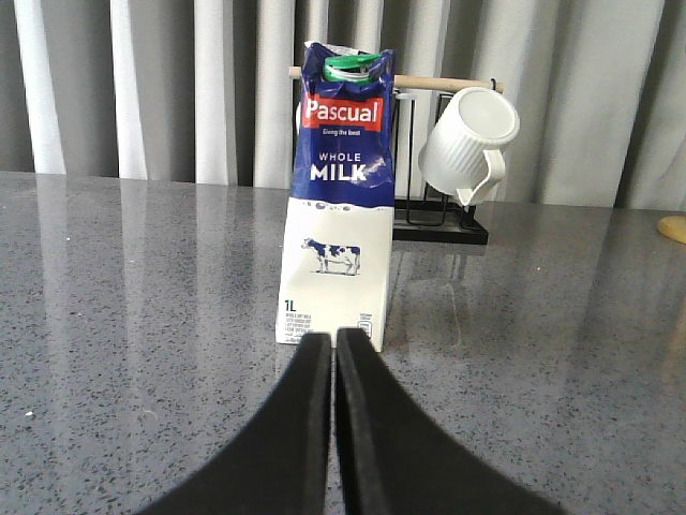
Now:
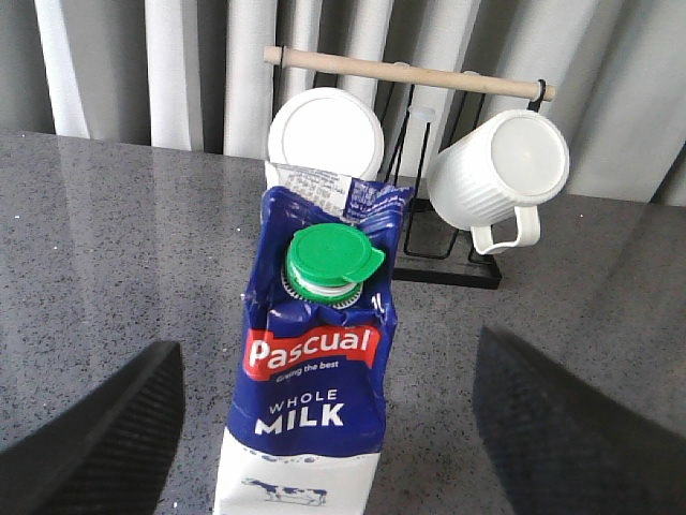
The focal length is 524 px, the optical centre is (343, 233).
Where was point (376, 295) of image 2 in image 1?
[378, 76]
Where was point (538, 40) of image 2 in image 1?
[491, 72]
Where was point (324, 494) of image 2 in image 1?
[358, 253]
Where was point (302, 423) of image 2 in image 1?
[340, 177]
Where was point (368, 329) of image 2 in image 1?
[376, 101]
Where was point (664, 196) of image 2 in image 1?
[624, 203]
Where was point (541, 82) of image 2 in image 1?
[493, 80]
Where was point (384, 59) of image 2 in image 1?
hidden
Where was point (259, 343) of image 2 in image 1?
[311, 102]
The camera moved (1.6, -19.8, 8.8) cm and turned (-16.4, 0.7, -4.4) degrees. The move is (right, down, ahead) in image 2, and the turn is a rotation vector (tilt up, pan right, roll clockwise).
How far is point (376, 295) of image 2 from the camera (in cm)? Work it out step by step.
In image 1: (378, 76)
Lens distortion: small
Without the rotation = (378, 76) rotated by (16.4, -0.7, 4.4) degrees = (396, -104)
Parallax in y = -104 − 295 = -399 px
Pixels from centre = -104 − 233 = -337 px
Depth = (focal length × move down − pixels from centre × move ahead) ÷ parallax = (524 × (-19.8) − (-337) × 8.8) ÷ (-399) = (-10375.2 − (-2965.6)) ÷ (-399) = -7409.6 ÷ (-399) = 18.6 cm
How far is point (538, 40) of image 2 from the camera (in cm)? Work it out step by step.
In image 1: (491, 72)
Lens distortion: small
Without the rotation = (491, 72) rotated by (16.4, -0.7, 4.4) degrees = (524, -98)
Parallax in y = -98 − 40 = -138 px
Pixels from centre = -98 − 233 = -331 px
Depth = (focal length × move down − pixels from centre × move ahead) ÷ parallax = (524 × (-19.8) − (-331) × 8.8) ÷ (-138) = (-10375.2 − (-2912.8)) ÷ (-138) = -7462.4 ÷ (-138) = 54.1 cm
